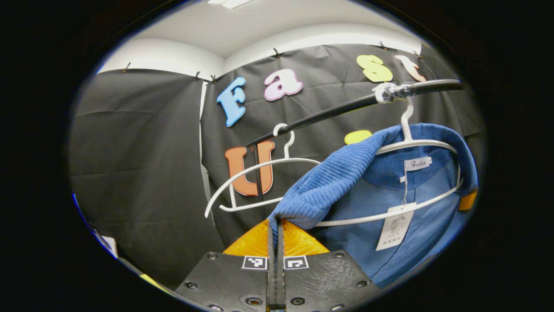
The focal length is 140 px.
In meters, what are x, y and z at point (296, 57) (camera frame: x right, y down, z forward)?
(0.117, -0.689, 0.614)

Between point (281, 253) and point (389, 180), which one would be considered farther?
point (389, 180)

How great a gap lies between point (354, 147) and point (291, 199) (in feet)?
0.289

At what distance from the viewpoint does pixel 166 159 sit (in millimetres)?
584

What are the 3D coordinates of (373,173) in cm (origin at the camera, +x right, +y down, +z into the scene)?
(11.4, 2.0, 13.5)

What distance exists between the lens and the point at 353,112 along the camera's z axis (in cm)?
50.1

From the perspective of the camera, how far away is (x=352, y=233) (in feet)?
0.415

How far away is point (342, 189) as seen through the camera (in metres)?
0.112

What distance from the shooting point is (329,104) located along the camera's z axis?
54.7 cm

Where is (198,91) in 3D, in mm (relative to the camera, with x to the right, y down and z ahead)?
(-574, -560, 784)

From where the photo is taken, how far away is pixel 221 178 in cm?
75.3

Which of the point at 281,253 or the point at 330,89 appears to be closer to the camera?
the point at 281,253

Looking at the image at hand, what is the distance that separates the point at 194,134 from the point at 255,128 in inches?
16.01

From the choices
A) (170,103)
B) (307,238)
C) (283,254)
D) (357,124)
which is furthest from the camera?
(170,103)

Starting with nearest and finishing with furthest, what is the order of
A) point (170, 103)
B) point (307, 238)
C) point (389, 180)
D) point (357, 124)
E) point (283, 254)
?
point (283, 254) → point (307, 238) → point (389, 180) → point (357, 124) → point (170, 103)

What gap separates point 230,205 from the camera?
0.729 m

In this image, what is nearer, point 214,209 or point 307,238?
point 307,238

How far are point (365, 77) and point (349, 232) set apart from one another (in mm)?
732

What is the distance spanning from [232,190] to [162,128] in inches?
28.60

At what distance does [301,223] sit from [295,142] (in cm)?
50.5

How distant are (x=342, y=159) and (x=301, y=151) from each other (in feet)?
1.535

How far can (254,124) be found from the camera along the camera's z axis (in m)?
0.688

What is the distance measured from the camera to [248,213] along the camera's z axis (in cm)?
67.5
